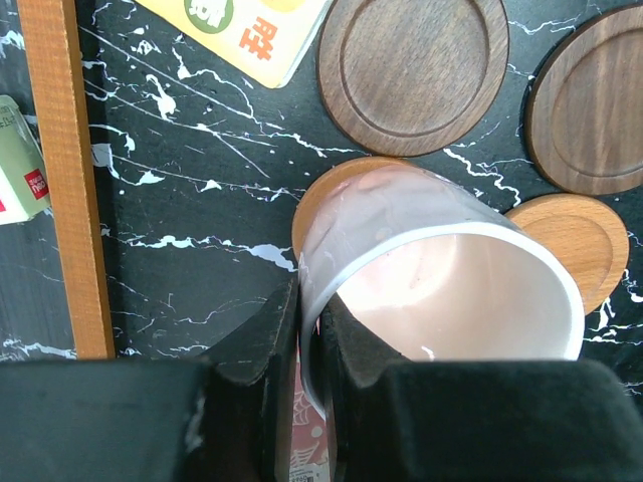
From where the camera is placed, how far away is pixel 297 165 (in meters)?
0.211

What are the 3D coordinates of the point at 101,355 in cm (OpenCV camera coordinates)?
(-12.9, 6.8, 23.7)

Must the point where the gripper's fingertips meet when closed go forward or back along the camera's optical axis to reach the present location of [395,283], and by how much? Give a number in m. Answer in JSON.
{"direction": "forward", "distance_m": 0.048}

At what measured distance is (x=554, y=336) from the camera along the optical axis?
12.5cm

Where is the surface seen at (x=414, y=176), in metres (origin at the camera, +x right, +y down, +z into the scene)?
(0.036, -0.024, 0.142)

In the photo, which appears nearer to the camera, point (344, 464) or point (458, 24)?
point (344, 464)

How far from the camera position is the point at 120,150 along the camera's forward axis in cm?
20.8

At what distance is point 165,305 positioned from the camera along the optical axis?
250 mm

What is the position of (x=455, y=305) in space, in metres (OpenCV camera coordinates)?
(0.063, 0.028, 0.175)

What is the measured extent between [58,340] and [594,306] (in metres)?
0.345

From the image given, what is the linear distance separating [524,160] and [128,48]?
209 millimetres

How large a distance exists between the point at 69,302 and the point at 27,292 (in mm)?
49

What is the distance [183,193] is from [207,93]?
0.055 m

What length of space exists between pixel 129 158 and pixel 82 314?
9.4cm

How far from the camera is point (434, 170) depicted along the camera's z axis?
0.211 metres

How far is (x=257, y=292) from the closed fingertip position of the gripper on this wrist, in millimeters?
102

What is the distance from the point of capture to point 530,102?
0.628 ft

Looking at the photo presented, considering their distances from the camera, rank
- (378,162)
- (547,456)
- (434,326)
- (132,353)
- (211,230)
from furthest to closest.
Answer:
(132,353) → (211,230) → (378,162) → (434,326) → (547,456)

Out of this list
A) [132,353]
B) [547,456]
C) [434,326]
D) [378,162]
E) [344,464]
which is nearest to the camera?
[547,456]

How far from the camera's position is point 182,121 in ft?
0.662

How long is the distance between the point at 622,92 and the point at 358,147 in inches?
5.09

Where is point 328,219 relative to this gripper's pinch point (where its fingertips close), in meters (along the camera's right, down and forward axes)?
(0.007, -0.028, -0.006)

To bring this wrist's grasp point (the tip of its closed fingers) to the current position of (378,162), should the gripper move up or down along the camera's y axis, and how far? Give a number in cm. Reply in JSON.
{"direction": "up", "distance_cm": 6.1}

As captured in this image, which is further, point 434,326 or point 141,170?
point 141,170

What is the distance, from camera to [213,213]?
0.732 feet

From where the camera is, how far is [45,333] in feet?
0.851
